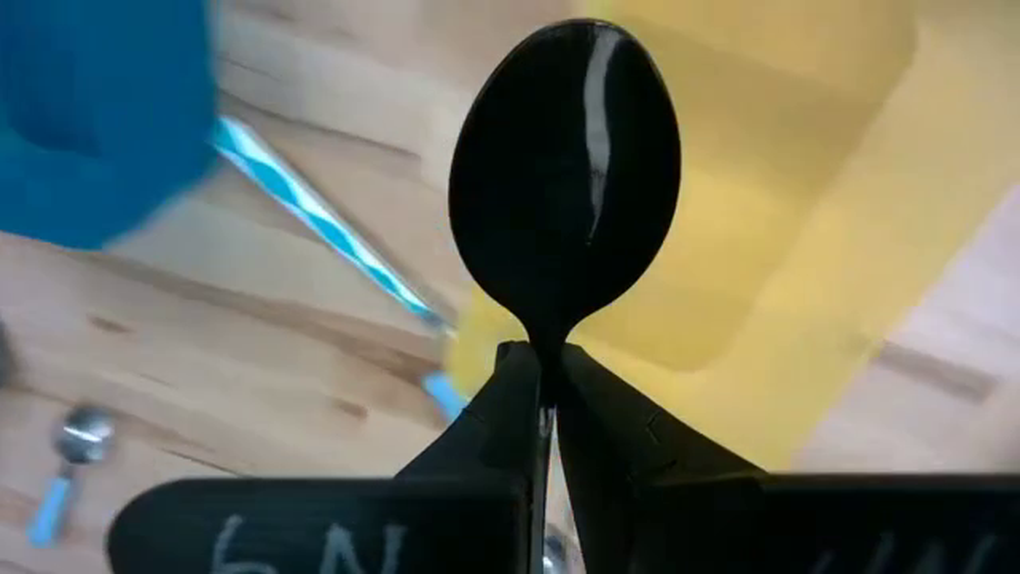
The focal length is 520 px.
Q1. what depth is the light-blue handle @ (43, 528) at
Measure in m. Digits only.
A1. 0.372

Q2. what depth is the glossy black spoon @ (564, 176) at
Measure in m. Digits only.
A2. 0.094

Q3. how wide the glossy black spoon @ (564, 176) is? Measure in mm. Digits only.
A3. 50

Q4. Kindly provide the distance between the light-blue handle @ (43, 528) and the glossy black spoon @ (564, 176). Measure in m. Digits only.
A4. 0.486

